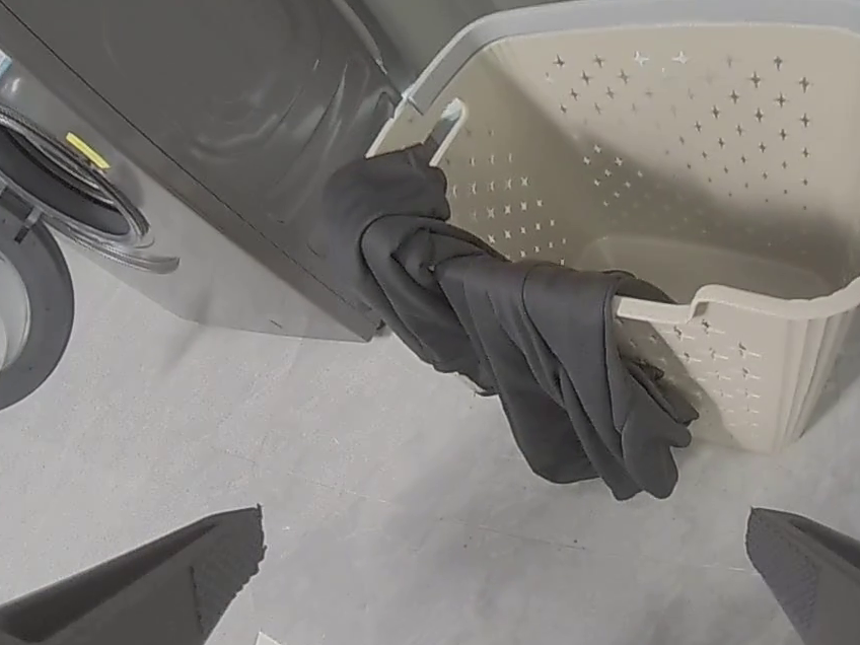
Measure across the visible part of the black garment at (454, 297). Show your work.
Real size ≈ 32.4 cm
Endpoints: (327, 223), (689, 435)
Size in pixels = √((689 − 327)² + (435 − 223)²) = 420 px
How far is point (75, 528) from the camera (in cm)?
88.6
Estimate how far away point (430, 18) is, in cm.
87.8
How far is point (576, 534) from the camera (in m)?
0.520
